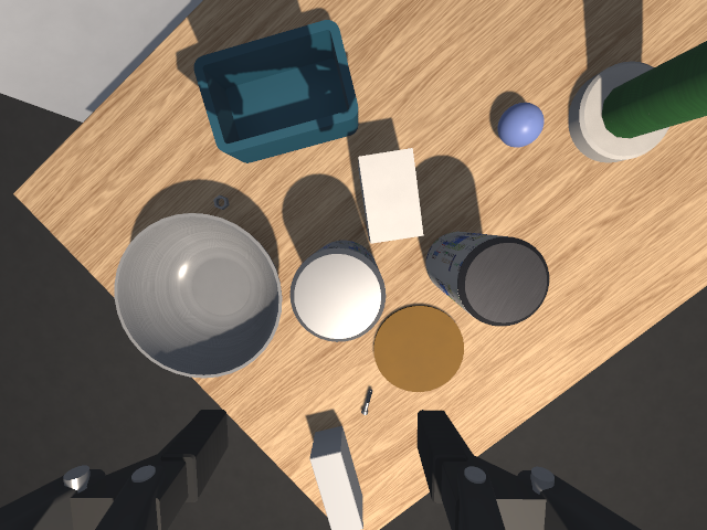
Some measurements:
Prompt: The block @ x=390, y=195, the coaster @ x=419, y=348: which is nearer to the fingertips?
Response: The block.

Prompt: Should the TCP slide left or right to align with the bowl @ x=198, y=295?
Response: Left.

Prompt: I'm trying to aim at the can @ x=489, y=275 — tell me the sideways and up/down shift. A rough figure will do.
Response: Right 4in, up 1in.

Prompt: Before approaching the bin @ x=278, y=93, how far must I move horizontally and vertically to be lined up? A rough figure will do.
Response: Left 3in, up 8in.

